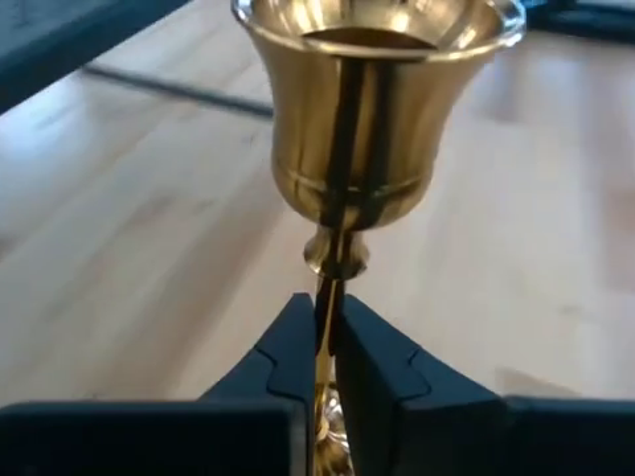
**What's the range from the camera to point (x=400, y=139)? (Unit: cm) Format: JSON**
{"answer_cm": 7.3}

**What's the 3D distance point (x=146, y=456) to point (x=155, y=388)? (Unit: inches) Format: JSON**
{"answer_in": 7.4}

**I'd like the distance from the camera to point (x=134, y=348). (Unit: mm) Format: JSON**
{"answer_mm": 216}

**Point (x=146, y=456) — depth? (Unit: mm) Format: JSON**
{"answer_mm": 35}

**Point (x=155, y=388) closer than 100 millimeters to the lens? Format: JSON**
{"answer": false}

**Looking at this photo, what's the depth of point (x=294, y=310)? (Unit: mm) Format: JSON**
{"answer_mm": 94}

